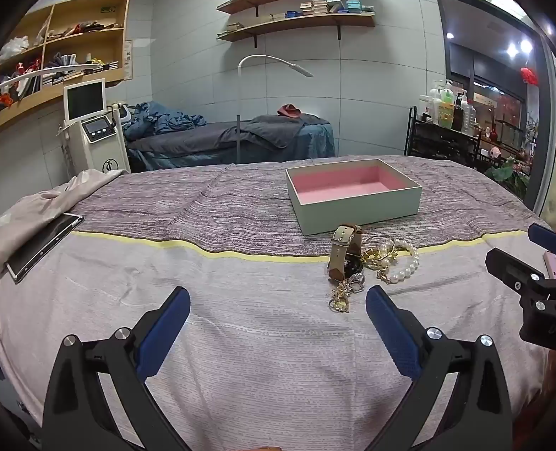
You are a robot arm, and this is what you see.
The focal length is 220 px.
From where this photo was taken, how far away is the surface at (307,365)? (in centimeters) 14 cm
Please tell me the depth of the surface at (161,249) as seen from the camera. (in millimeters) 275 mm
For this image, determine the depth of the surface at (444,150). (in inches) 29 in
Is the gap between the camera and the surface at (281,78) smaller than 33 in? no
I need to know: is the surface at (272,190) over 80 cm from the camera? no
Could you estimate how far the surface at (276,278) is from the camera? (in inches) 9 in
